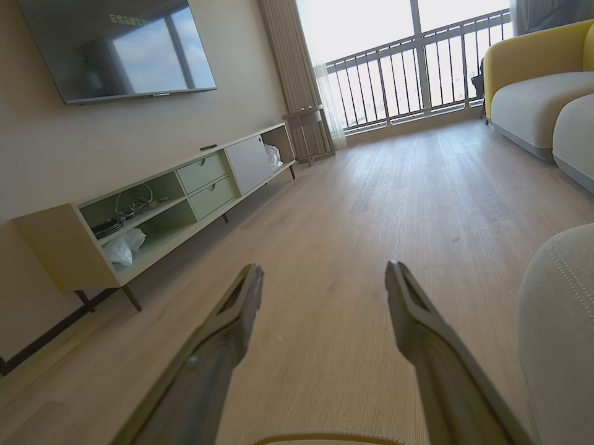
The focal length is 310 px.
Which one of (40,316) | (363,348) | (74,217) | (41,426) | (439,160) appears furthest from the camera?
(439,160)

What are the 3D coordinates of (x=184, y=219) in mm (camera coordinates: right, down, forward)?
(-598, -12, 1710)

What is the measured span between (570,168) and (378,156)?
1.59 m

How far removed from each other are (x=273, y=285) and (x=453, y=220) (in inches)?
30.80

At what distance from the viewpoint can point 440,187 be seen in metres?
1.61

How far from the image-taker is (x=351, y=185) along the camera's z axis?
2138 millimetres

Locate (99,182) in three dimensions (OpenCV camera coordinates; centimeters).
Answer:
(-94.7, -19.1, 154.6)

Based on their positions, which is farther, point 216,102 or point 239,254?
point 216,102

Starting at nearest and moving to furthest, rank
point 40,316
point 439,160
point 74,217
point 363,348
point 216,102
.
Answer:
point 363,348, point 74,217, point 40,316, point 439,160, point 216,102

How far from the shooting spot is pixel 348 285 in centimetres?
105.1

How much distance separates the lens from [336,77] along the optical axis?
3.39 metres

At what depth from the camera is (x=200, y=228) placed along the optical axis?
1.68 m

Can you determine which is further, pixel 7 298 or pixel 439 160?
pixel 439 160

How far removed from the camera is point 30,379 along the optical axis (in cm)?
115.9

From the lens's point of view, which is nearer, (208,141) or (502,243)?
(502,243)

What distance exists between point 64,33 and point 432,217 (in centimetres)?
179.5

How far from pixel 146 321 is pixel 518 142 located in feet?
7.07

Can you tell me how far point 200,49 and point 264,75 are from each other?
1.01 metres

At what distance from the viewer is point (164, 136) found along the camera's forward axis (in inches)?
74.78

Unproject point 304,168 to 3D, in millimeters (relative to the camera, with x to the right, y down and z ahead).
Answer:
(87, -540, 3112)

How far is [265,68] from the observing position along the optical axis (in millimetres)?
3081

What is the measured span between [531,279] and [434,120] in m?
3.18

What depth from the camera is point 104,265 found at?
122.6 centimetres
